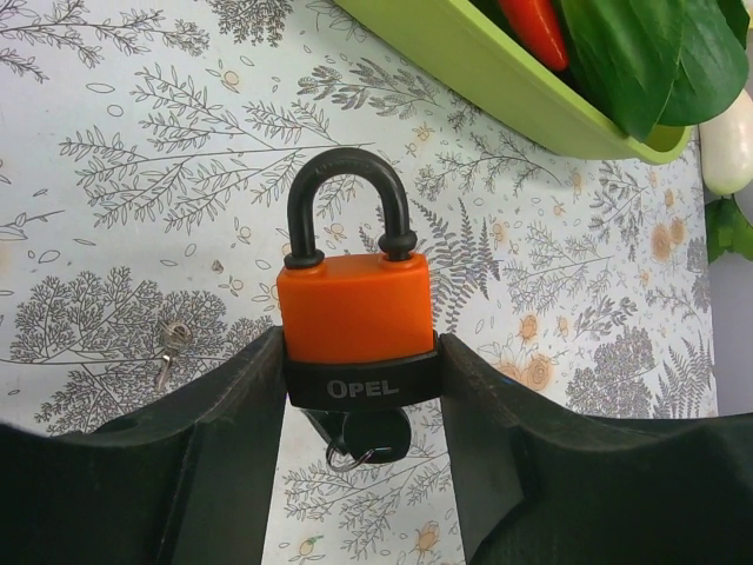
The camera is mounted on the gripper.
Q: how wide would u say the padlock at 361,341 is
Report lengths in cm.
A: 4.0 cm
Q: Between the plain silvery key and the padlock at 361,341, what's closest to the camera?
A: the padlock
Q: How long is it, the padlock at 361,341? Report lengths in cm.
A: 7.1 cm
